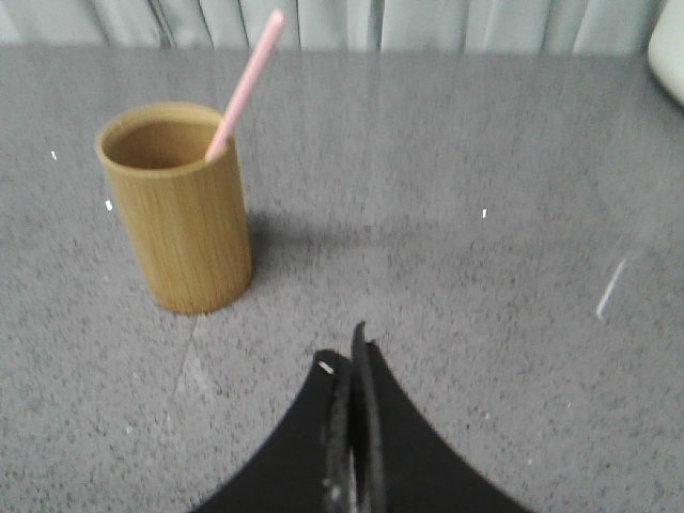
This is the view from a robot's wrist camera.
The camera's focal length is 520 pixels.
[request] what is distance of the bamboo holder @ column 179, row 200 to the camera
Options: 20.8 centimeters | 31.3 centimeters
[reply] 31.3 centimeters
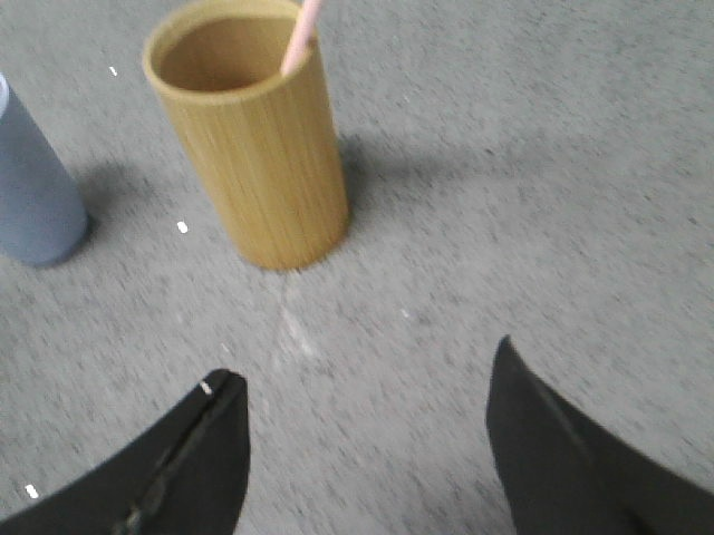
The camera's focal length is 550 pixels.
[request] what is distance of the bamboo holder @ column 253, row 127 to the camera
Options: 41.0 centimeters | 24.5 centimeters
[reply] 24.5 centimeters
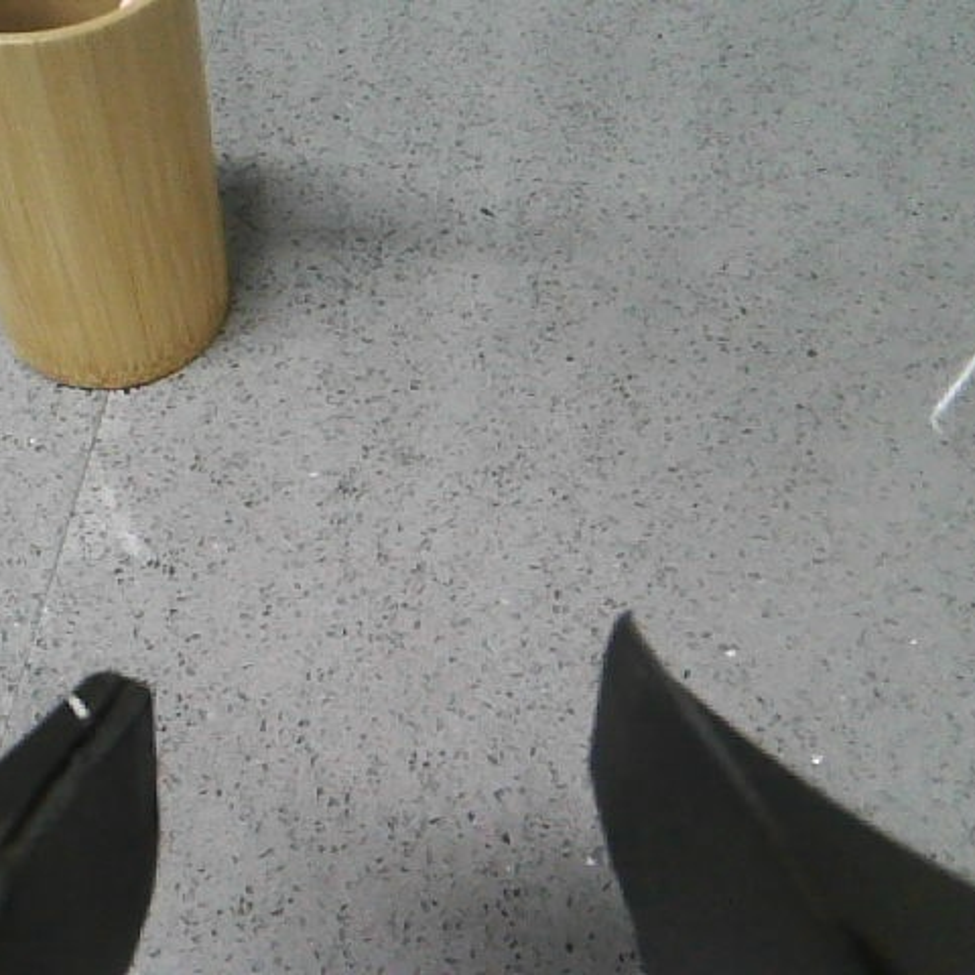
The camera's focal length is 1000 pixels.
[request] what is distance of the bamboo holder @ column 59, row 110 to the camera
Options: 37.6 centimeters | 24.5 centimeters
[reply] 24.5 centimeters
